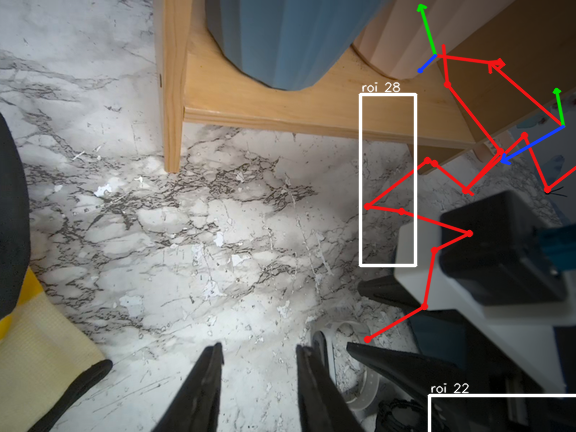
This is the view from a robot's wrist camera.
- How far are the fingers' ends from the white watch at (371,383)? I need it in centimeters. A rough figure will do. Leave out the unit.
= 19
